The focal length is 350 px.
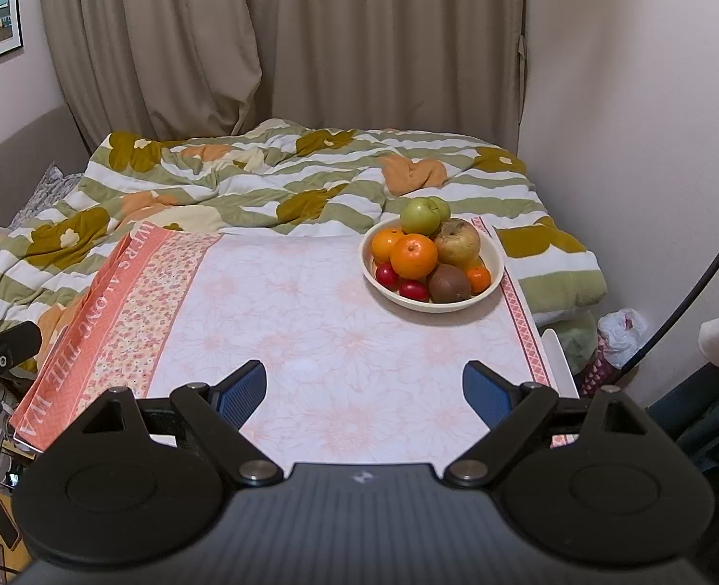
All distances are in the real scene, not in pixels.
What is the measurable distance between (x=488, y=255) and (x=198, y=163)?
1058mm

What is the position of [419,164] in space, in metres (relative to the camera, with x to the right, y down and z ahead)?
(0.191, -0.403, 1.076)

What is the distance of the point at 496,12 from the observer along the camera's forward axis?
3.502ft

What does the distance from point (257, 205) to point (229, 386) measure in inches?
37.19

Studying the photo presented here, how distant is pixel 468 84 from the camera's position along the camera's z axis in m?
1.357

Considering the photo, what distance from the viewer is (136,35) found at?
1.011 m

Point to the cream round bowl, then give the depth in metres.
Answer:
(494, 268), 0.479 metres

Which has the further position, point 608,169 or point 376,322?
point 608,169

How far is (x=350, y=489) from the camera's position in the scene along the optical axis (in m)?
0.053

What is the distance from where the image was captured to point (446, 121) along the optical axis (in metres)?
1.491

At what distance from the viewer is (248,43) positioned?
1116mm

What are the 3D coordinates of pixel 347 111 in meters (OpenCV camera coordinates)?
(-0.054, -0.811, 1.471)

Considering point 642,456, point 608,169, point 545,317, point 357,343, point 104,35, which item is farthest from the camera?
point 104,35

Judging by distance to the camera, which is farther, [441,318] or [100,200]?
[100,200]

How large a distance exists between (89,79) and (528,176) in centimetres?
208.5

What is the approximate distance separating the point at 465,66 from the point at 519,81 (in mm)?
252

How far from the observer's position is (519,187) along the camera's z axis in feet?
3.293

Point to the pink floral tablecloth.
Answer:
(347, 331)

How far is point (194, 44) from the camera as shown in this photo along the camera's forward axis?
1.102m
